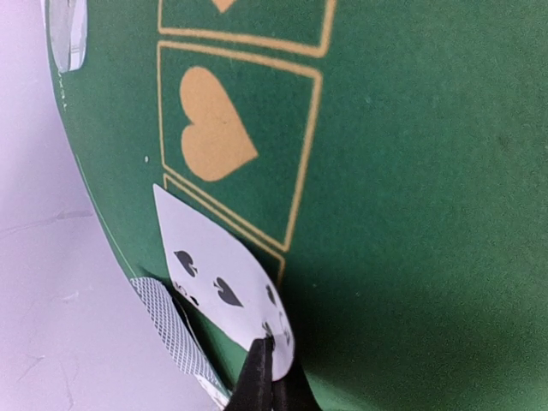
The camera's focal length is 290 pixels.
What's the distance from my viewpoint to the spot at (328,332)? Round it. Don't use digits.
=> Three inches.
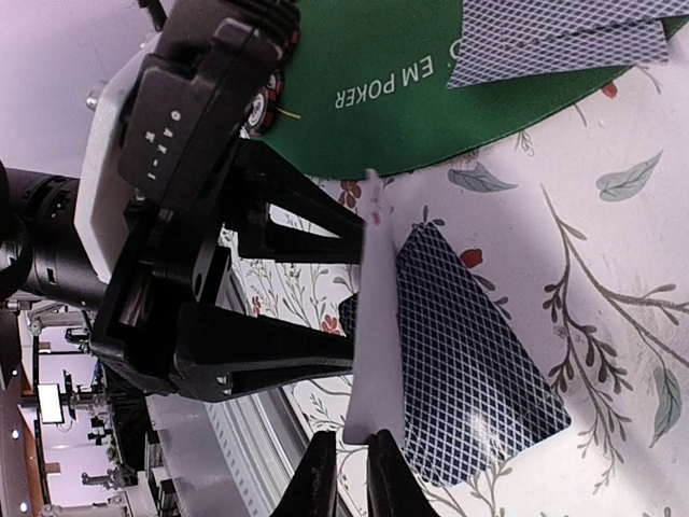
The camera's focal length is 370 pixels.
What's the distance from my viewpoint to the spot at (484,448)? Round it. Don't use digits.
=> Four inches.
